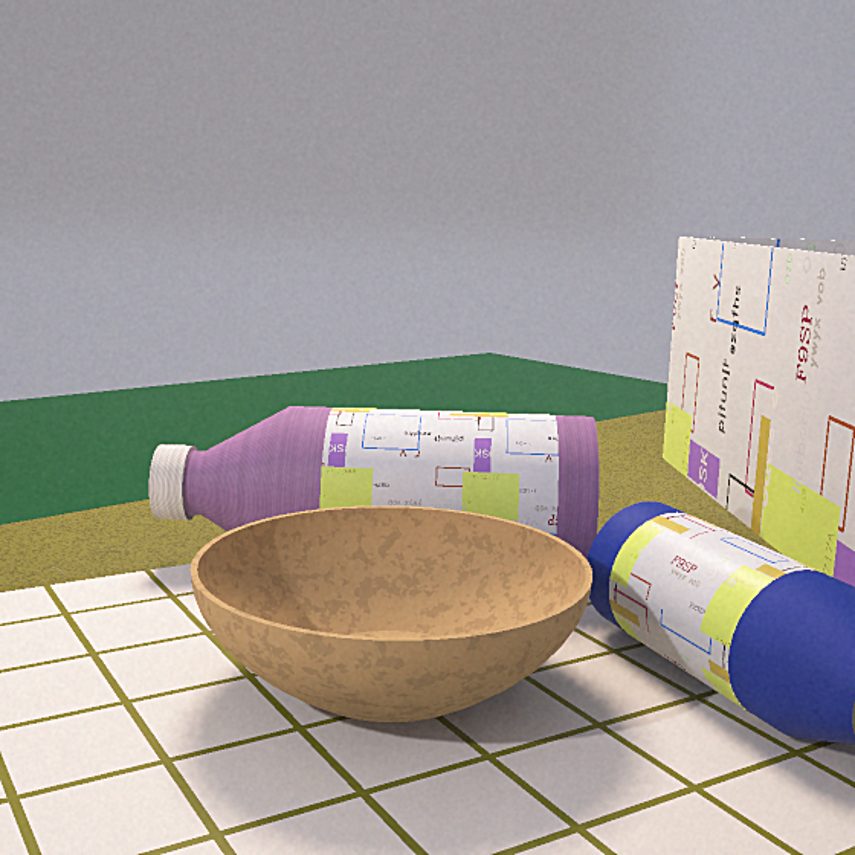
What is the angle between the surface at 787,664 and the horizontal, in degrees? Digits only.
76
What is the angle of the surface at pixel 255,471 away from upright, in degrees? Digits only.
23
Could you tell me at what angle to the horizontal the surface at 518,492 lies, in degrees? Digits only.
73
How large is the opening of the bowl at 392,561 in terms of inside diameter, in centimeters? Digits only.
11.6
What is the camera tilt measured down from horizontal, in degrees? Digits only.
12
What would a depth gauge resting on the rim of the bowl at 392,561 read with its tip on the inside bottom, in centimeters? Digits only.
3.6
